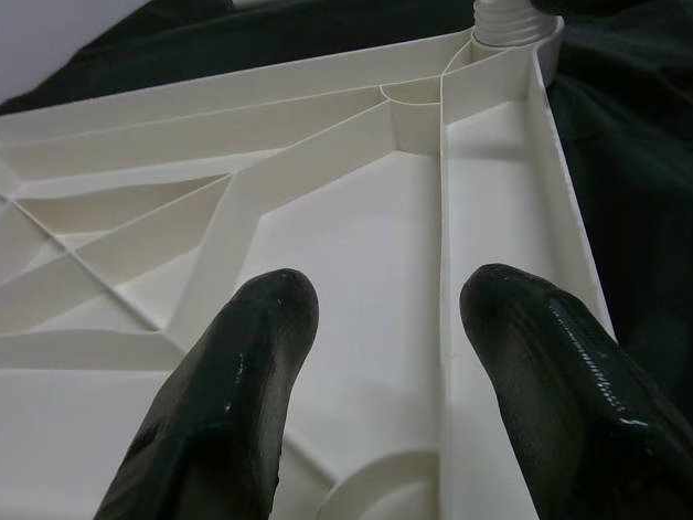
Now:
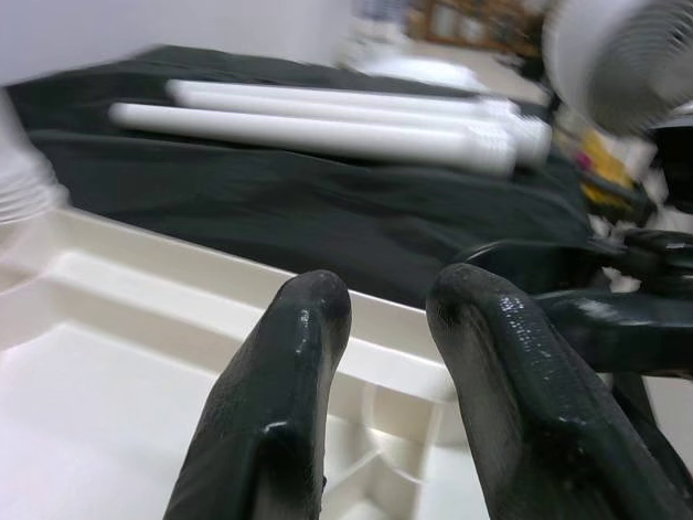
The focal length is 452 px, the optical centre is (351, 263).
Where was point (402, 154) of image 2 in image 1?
out of view
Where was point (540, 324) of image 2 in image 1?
on the gripper
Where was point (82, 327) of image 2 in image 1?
[193, 158]
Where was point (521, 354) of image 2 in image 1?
on the gripper
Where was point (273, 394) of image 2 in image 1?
on the gripper
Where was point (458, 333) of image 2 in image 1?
on the gripper
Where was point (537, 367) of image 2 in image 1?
on the gripper
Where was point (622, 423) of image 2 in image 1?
on the gripper
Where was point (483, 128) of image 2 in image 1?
out of view
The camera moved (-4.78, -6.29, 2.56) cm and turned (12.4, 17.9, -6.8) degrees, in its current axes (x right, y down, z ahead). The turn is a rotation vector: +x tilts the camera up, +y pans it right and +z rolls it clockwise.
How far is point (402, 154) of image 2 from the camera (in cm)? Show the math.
In image 1: out of view, so can't triangulate
Estimated depth ~ 44.7 cm
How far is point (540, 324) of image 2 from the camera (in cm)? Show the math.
In image 1: it moves with the camera, so can't triangulate
Estimated depth ~ 6.8 cm
